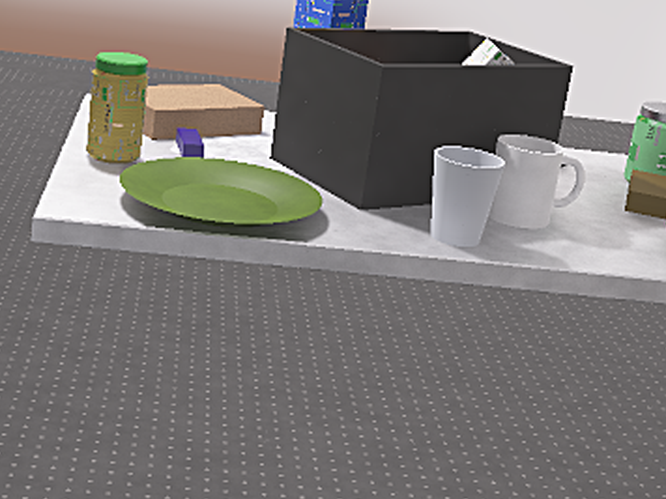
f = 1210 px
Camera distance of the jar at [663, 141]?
1.62 m
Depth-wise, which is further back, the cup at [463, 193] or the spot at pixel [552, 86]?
the spot at pixel [552, 86]
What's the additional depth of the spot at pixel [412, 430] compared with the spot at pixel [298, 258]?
1.58 m
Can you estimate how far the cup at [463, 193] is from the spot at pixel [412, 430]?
1.63 m
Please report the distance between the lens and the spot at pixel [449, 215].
1.31 m
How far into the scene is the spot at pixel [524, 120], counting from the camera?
1.49 m
